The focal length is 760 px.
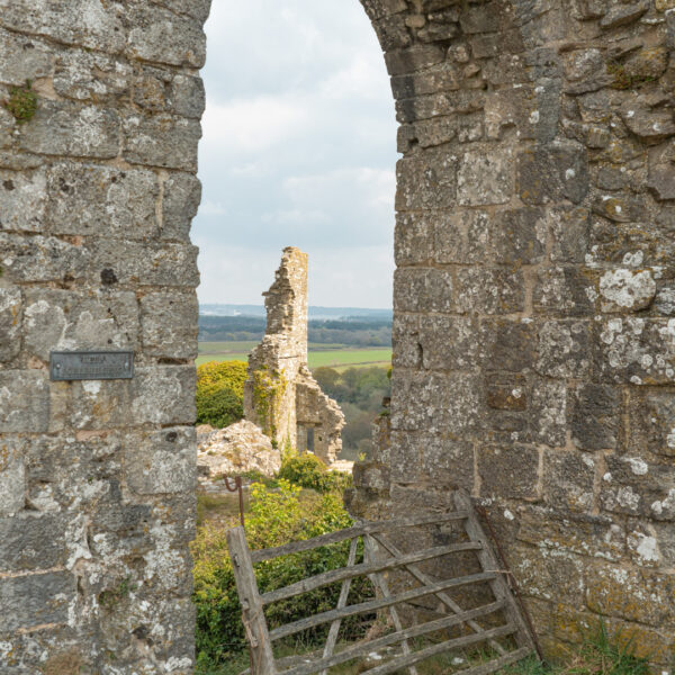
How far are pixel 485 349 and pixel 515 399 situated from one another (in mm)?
354

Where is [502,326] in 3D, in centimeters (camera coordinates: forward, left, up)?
(445, -96, 6)

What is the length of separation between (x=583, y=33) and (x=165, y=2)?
2320 mm

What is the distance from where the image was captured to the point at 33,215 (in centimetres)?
289

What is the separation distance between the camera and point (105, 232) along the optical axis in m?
3.02

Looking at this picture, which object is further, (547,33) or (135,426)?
(547,33)

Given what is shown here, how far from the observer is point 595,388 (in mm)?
4086

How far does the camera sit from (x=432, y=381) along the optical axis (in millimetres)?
4738

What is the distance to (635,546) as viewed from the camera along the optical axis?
3951 millimetres

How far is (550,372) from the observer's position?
4.24 meters

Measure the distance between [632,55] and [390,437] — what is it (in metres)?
2.63

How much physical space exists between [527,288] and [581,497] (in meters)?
1.20

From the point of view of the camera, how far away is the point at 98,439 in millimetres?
3010

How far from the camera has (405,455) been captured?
16.0 ft

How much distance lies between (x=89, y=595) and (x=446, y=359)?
2.52 m

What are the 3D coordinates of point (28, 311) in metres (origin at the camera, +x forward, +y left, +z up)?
(2.88, 1.17, 0.10)

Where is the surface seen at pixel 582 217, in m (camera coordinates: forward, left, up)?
(4.18, -1.34, 0.66)

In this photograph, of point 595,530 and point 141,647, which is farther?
point 595,530

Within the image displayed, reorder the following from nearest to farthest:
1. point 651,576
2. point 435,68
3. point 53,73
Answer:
point 53,73
point 651,576
point 435,68

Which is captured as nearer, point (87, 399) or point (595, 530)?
point (87, 399)

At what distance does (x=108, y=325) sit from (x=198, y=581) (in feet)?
13.3

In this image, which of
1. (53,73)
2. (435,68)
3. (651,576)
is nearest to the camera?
(53,73)

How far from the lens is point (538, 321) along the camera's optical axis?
431 cm
